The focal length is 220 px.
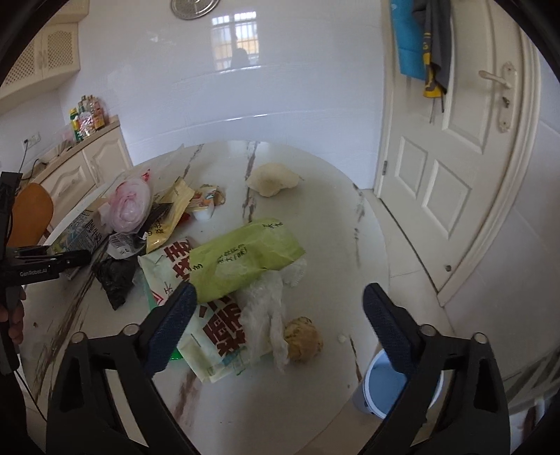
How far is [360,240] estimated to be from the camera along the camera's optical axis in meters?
0.195

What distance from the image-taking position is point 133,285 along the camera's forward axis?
0.548 feet

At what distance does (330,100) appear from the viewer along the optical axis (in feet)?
3.687

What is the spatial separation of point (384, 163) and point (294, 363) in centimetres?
146.4

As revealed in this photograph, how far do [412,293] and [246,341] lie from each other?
1036 mm

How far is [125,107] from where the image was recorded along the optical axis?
98.8cm

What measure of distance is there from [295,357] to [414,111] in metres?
1.207

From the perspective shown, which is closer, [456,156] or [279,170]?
[279,170]

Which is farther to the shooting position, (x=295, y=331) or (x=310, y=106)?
(x=310, y=106)

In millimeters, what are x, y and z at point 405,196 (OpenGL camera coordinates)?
(749, 172, -1104)

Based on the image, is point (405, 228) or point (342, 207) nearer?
point (342, 207)

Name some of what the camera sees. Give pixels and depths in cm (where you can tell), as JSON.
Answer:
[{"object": "orange chair", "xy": [32, 214]}, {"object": "green packet", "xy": [245, 259]}, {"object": "white-and-red snack bag", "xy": [217, 329], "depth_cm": 11.9}, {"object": "white door", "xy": [466, 158]}, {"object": "cabinet", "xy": [91, 163]}, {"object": "blue bucket", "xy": [396, 389], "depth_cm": 51.4}]

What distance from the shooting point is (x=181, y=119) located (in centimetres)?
111.9

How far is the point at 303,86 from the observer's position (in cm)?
106.4

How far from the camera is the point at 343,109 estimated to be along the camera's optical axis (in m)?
1.159

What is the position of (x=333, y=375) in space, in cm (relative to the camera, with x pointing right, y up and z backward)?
(3.4, -9.2, -10.6)

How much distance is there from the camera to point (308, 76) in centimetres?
101.9

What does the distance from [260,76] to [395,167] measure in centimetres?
96.9
